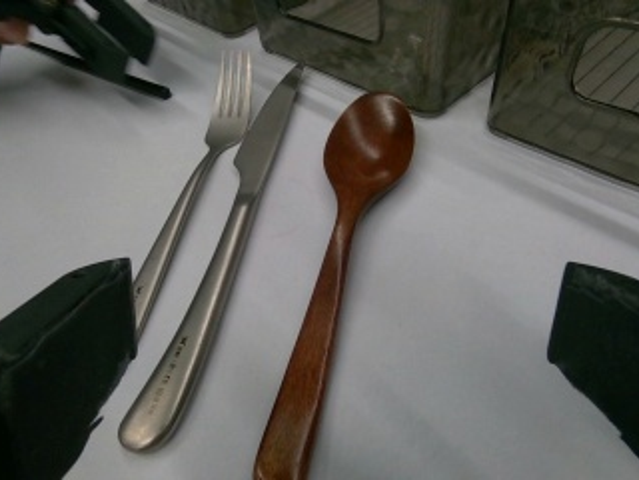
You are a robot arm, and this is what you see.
Find which of the point at column 264, row 349 and the point at column 474, row 61 lies farther from the camera.
1: the point at column 264, row 349
2: the point at column 474, row 61

2

Find which of the point at column 32, row 43 and the point at column 198, row 277 lies farther from the camera.
1: the point at column 198, row 277
2: the point at column 32, row 43

2

Distance of the point at column 450, row 161 from the lens?
1: 14.1 cm
2: 20.9 cm

2

